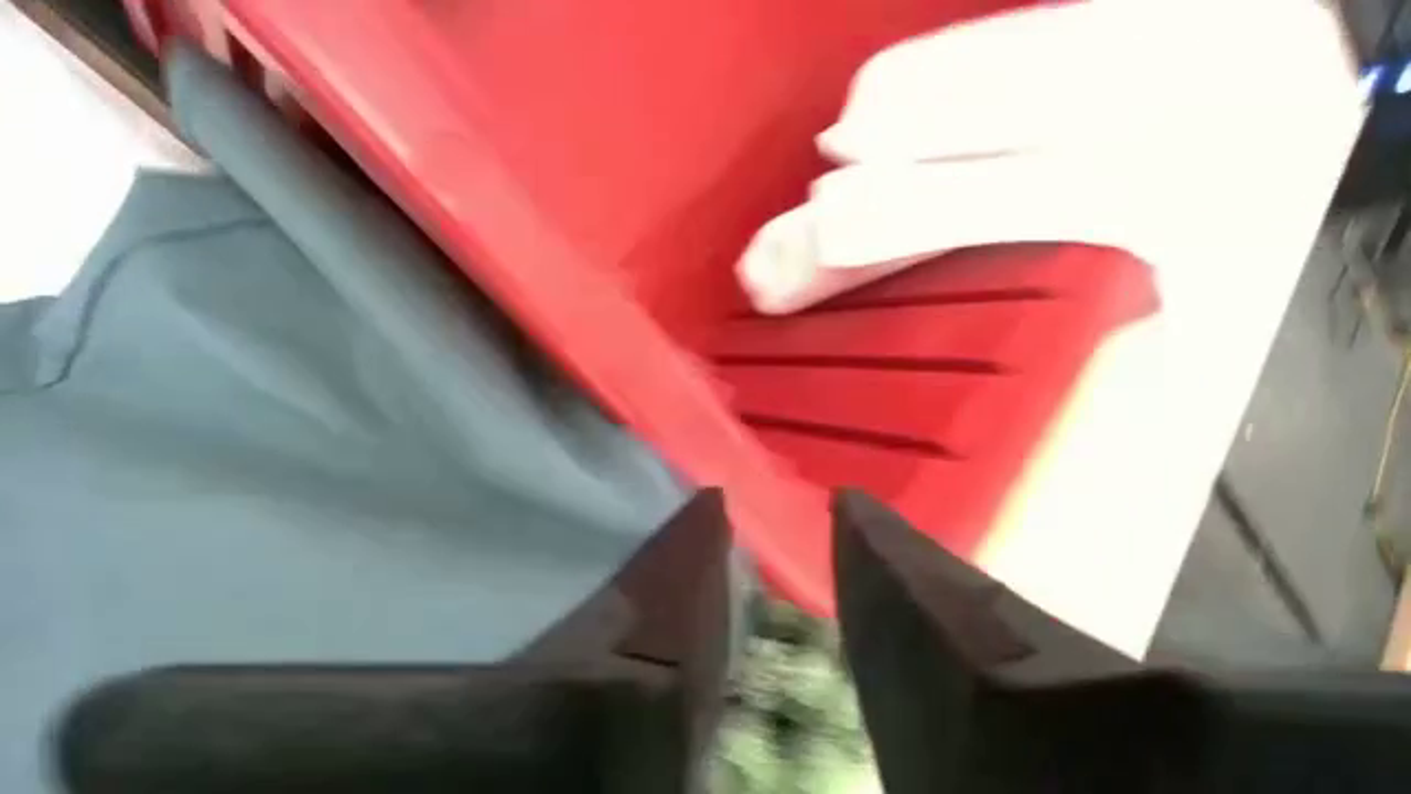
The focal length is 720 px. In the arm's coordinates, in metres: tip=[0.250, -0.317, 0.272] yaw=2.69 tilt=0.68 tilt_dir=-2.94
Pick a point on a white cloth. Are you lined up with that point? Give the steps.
White cloth: pixel (1059, 153)
Where the gripper would land if lowered straight down: (439, 455)
Gap right in the image ≈ 0.164 m
Gap up in the image ≈ 0.108 m
Image right, in the arm's axes = (cos(yaw), sin(yaw)) = (cos(2.69), sin(2.69)) = (-0.900, 0.436)
Image up, in the arm's axes = (-sin(yaw), cos(yaw)) = (-0.436, -0.900)
Move = gap right · image right + gap up · image up = 0.164 · (-0.900, 0.436) + 0.108 · (-0.436, -0.900) = (-0.195, -0.026) m
Goal = tip + move = (0.250, -0.317) + (-0.195, -0.026) = (0.055, -0.343) m
Distance to move = √((-0.195)² + (-0.026)²) = 0.197 m
Lined up (within 0.02 m)? 0.197 ≥ 0.02, so no
